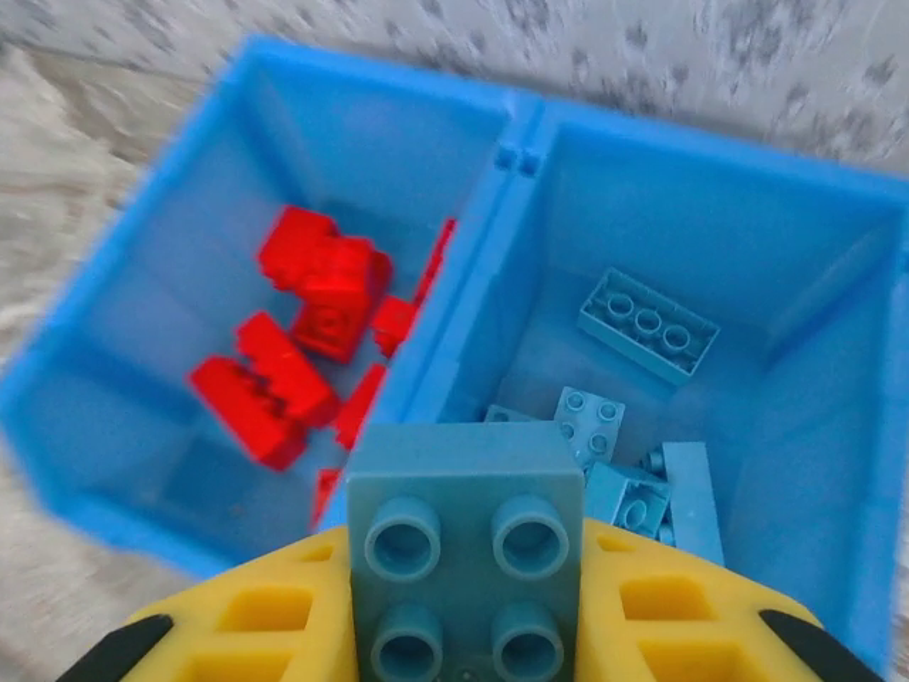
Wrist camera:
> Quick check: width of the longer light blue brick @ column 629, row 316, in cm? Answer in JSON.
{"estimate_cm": 3.7}
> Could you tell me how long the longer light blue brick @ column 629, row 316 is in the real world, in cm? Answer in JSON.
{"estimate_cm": 6.5}
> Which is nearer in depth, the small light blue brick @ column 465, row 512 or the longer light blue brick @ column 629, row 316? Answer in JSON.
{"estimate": "small light blue brick"}
